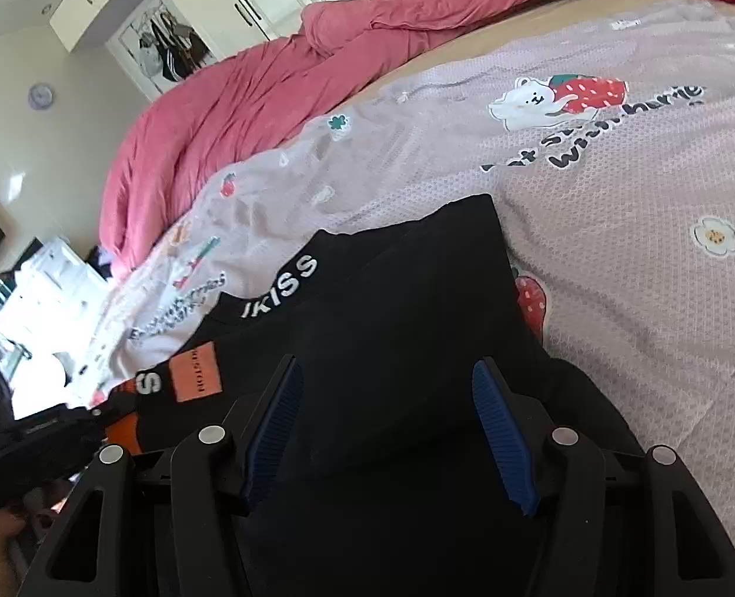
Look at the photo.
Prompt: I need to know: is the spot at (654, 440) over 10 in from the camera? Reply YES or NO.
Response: NO.

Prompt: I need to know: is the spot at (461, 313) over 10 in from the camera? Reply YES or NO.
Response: NO.

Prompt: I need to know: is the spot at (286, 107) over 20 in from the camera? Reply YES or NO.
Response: YES.

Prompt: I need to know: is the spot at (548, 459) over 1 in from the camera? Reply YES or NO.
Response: YES.

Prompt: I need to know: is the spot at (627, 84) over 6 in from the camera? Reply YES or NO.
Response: YES.

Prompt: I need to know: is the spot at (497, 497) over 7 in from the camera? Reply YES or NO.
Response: NO.

